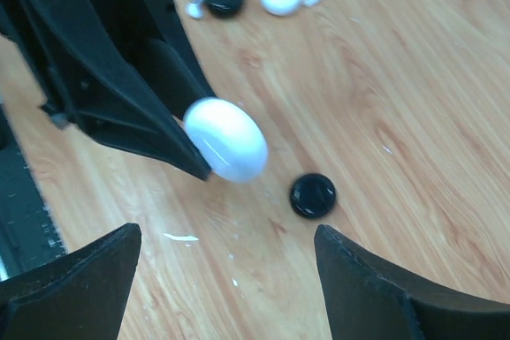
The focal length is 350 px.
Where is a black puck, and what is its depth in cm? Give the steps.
Pixel: (313, 191)
Edge pixels: (289, 196), (336, 196)
Apparent size = 336 - 289 = 47 px
Actual size ≈ 4.7 cm
Distance = focal length · actual size / apparent size = 350 · 4.7 / 47 = 35.0 cm
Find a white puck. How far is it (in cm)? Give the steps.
Pixel: (229, 139)
Edge pixels: (200, 99), (255, 176)
Apparent size = √((255 - 200)² + (176 - 99)²) = 95 px
Actual size ≈ 4.8 cm
Distance = focal length · actual size / apparent size = 350 · 4.8 / 95 = 17.7 cm
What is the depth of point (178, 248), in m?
0.353
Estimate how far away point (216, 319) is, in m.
0.340
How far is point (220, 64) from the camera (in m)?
0.396
